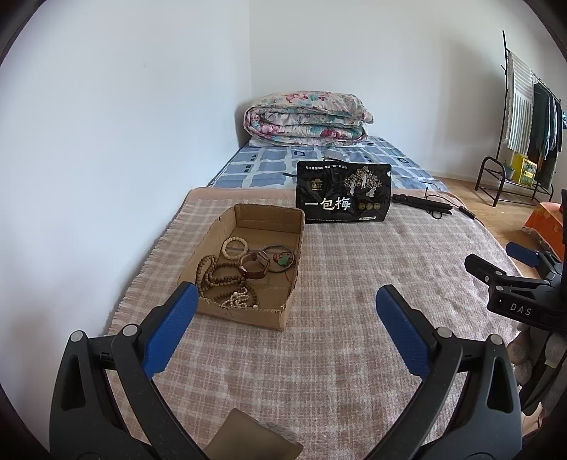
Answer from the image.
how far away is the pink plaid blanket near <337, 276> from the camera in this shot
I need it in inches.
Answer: approx. 15.2 in
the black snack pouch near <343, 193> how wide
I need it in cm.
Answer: approx. 14.5 cm
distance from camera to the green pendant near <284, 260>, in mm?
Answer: approx. 414 mm
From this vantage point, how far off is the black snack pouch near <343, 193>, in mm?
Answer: approx. 500 mm
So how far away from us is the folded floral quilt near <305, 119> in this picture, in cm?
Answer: approx. 112.3 cm
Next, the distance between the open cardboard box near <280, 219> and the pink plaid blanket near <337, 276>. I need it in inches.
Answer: approx. 7.1 in
